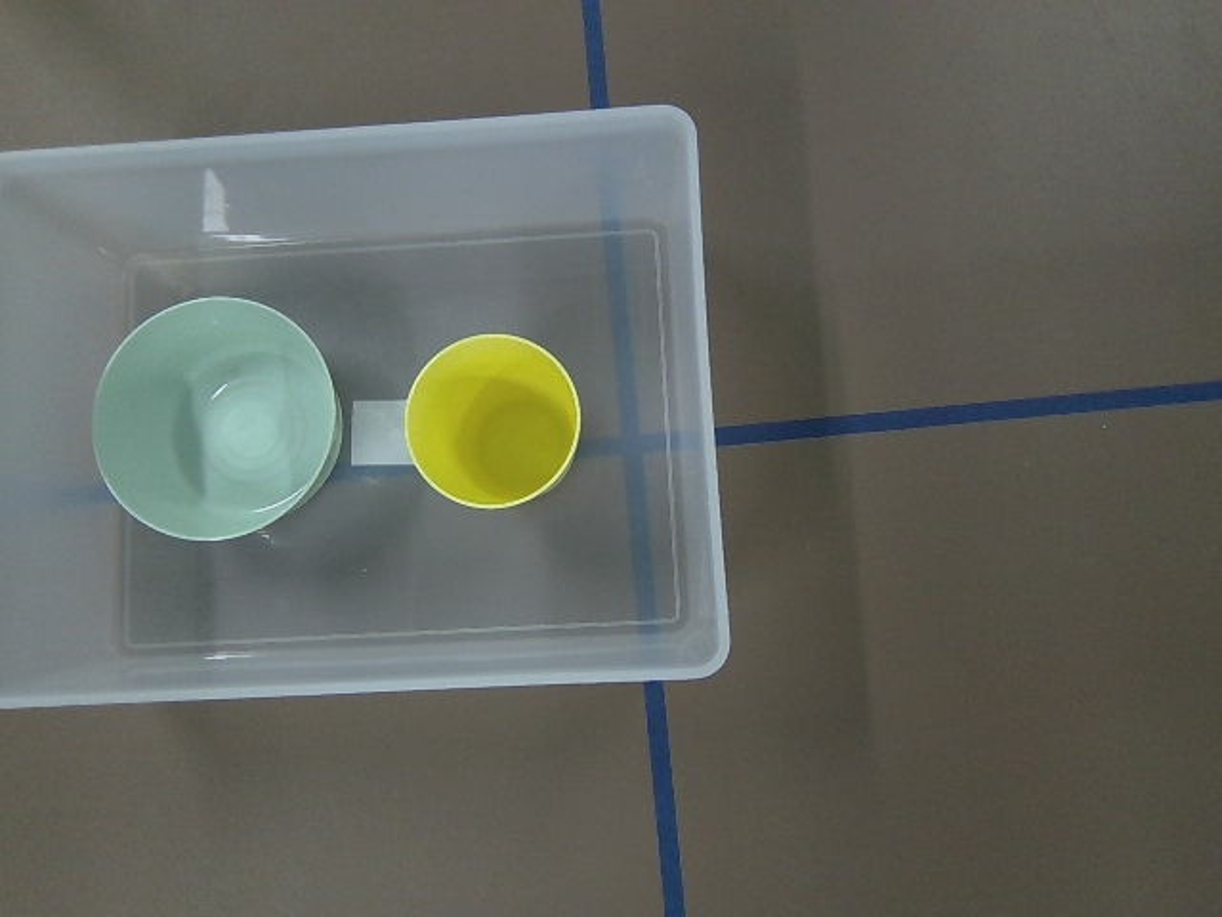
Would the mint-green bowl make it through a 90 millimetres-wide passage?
no
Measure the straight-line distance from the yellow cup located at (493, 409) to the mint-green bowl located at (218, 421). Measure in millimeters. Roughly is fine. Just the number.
150
